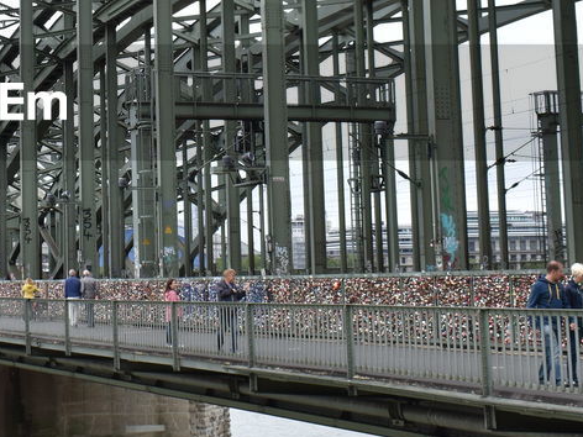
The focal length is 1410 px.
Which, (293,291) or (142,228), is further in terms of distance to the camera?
(142,228)

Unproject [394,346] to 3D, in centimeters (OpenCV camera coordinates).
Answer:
(101, 127, 1459)

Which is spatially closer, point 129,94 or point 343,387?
point 343,387

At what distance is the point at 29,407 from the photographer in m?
39.4

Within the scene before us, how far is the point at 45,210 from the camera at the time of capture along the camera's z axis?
51.0 m

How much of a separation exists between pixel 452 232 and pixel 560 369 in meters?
10.6

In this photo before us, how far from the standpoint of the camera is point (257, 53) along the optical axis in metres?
42.7

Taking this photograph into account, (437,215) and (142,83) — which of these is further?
(142,83)

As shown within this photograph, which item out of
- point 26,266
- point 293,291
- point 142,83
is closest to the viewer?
point 293,291

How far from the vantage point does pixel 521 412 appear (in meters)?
12.9

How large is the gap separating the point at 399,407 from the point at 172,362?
13.9 feet

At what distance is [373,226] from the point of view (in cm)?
3475

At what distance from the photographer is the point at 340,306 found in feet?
49.8

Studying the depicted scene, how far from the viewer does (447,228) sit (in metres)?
23.1

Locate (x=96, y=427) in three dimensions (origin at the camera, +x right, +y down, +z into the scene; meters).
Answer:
(-5.47, 5.89, 40.00)

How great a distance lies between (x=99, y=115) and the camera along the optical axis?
5056cm

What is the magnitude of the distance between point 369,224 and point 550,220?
465 cm

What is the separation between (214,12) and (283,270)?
828 inches

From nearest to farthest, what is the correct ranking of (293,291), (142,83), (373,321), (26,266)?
1. (373,321)
2. (293,291)
3. (142,83)
4. (26,266)

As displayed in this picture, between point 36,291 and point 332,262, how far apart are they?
45.2 metres

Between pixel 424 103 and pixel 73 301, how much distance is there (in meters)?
12.9

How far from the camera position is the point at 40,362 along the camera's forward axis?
78.4ft

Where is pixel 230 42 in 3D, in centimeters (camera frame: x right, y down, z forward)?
(-141, -411, 3302)
